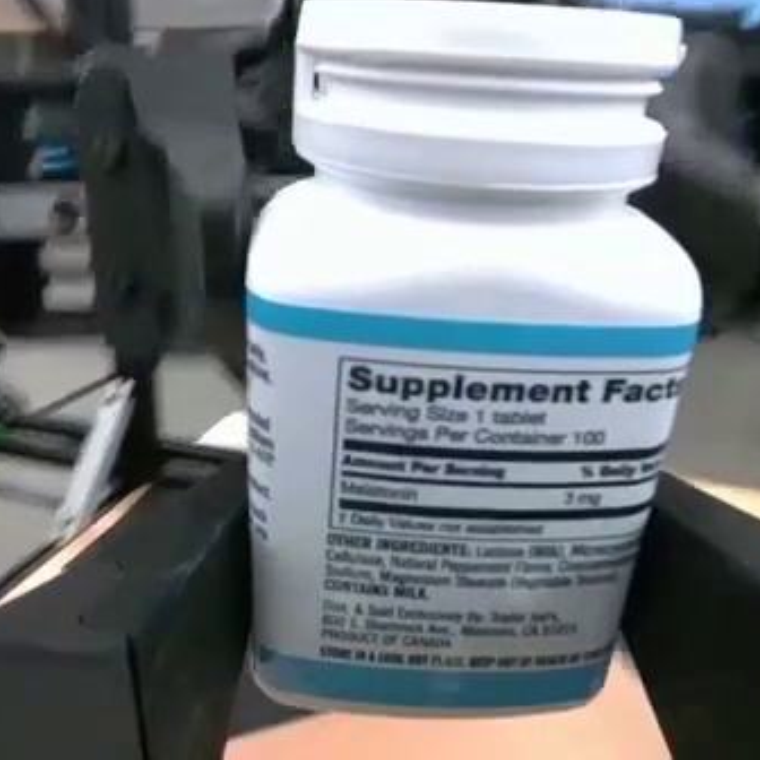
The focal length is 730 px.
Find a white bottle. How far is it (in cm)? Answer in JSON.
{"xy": [473, 308], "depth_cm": 7.1}
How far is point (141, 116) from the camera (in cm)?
13.7
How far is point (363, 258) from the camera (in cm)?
7.2
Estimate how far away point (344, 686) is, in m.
0.09
